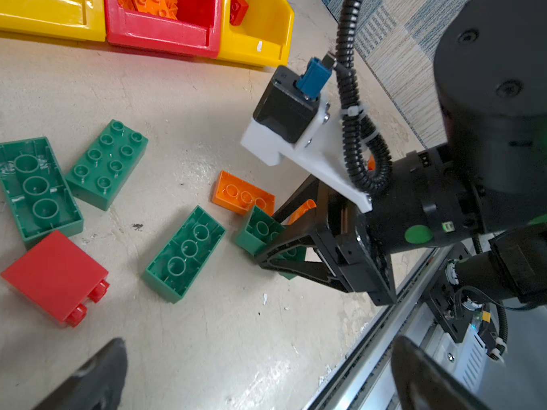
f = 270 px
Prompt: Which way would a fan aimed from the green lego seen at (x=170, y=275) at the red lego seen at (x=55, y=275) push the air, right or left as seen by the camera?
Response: left

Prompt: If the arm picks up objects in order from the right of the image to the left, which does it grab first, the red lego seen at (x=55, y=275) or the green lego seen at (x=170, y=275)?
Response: the green lego

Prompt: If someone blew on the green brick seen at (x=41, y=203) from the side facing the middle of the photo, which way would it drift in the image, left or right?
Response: left

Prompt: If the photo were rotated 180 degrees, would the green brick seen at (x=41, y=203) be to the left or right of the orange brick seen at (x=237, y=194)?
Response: right

